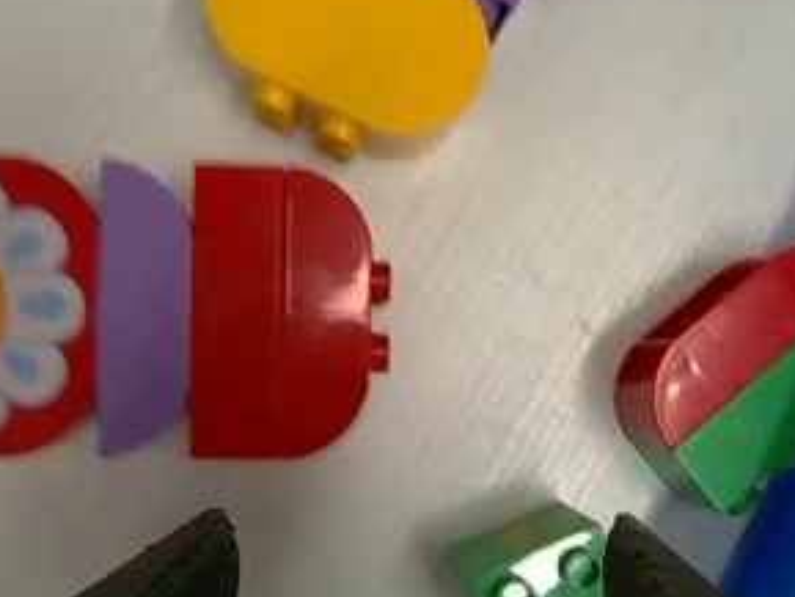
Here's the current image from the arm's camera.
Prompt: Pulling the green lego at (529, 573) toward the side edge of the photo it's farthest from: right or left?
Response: Left.

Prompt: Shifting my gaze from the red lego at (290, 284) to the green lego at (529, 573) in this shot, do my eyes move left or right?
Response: Right.

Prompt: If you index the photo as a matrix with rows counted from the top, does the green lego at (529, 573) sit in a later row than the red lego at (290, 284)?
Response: Yes.

